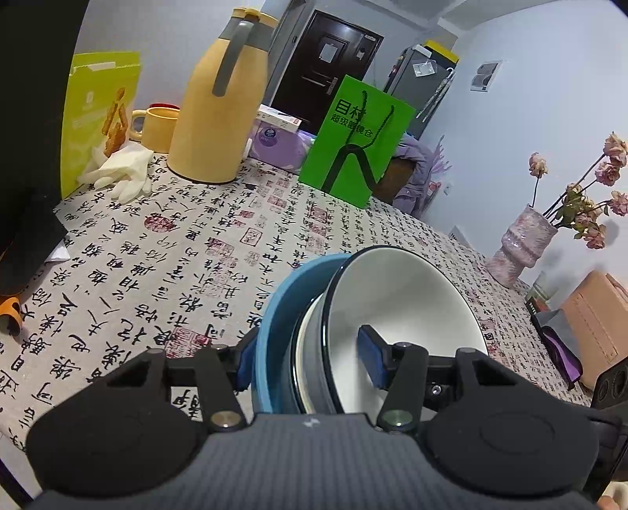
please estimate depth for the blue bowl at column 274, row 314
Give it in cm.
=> 12.2 centimeters from the camera.
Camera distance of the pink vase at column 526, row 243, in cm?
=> Close to 68.1 centimeters.
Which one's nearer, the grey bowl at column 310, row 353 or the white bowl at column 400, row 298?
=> The grey bowl is the nearer one.
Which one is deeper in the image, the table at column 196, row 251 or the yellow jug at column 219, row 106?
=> I think the yellow jug.
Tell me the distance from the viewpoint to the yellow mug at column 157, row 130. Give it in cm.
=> Looks like 49.2 centimeters.
